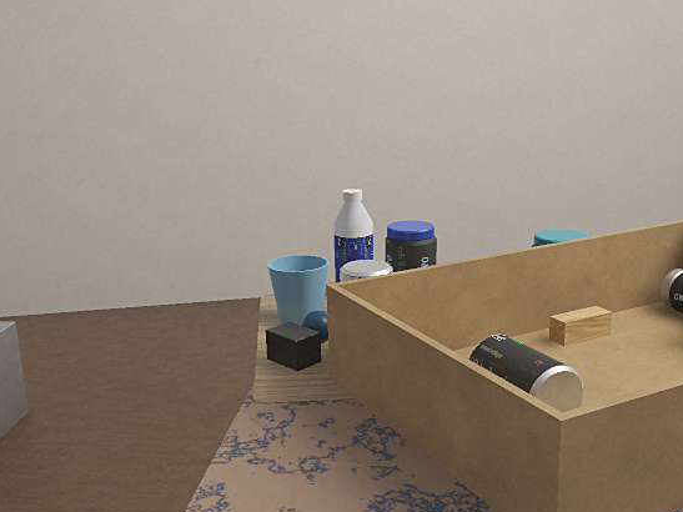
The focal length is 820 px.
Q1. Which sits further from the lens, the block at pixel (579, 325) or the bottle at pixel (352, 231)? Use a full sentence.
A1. Comparing the bottle at pixel (352, 231) with the block at pixel (579, 325), the object at greater depth is the bottle.

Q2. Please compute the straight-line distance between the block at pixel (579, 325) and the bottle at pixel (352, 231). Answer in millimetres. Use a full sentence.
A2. The distance from the block at pixel (579, 325) to the bottle at pixel (352, 231) is 368 mm.

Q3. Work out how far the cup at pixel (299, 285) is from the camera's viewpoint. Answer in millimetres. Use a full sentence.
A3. Seen from the camera, the cup at pixel (299, 285) lies at a depth of 1155 mm.

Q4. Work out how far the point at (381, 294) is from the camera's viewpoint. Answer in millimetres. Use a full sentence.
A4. From the viewpoint of this photo, the point at (381, 294) is 996 mm away.

